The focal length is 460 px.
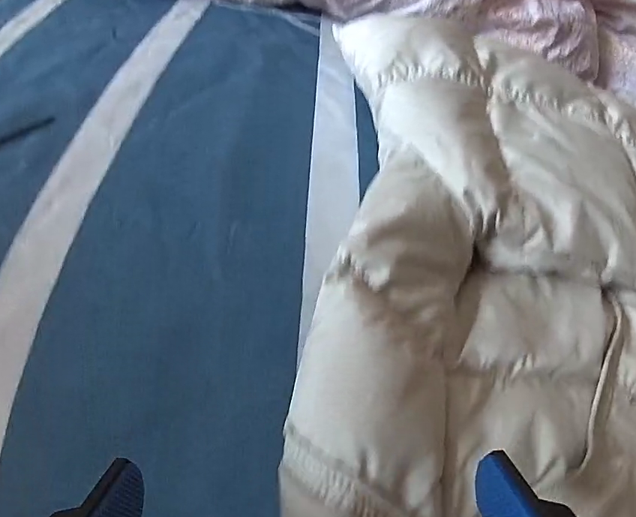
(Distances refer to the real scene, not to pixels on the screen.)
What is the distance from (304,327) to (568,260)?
0.12 m

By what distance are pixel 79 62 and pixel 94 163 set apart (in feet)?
0.38

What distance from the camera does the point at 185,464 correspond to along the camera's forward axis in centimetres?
14.3

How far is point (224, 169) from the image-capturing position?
9.34 inches

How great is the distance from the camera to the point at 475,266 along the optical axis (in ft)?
0.62

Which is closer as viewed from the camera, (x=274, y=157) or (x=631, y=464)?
(x=631, y=464)

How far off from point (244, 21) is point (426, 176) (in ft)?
0.86

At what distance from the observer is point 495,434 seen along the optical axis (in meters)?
0.13

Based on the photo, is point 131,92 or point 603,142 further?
point 131,92

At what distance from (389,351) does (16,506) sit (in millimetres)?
138

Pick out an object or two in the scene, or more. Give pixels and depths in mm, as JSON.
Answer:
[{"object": "jacket", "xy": [538, 335], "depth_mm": 164}, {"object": "striped sheet", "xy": [133, 268], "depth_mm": 185}]

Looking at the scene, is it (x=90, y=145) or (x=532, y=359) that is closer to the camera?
(x=532, y=359)

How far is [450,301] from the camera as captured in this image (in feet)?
0.56

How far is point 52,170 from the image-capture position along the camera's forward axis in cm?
20.6

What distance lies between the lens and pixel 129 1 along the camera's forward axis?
13.69 inches

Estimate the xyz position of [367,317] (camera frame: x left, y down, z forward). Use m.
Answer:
(-0.017, 0.019, 0.154)

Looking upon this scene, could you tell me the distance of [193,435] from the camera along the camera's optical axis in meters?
0.15

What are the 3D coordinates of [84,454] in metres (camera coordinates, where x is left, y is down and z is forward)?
(0.081, 0.064, 0.133)
